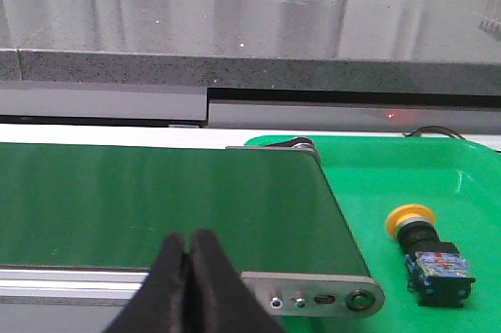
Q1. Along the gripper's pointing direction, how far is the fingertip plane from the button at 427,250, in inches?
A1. 7.9 inches

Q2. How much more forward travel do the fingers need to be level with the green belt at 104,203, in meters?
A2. 0.194 meters

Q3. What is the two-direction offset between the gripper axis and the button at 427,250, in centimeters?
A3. right 16.7 centimeters; down 12.6 centimeters

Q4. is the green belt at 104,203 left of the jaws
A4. yes

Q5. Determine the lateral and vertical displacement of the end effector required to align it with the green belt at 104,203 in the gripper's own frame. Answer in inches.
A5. left 2.4 inches; down 3.4 inches

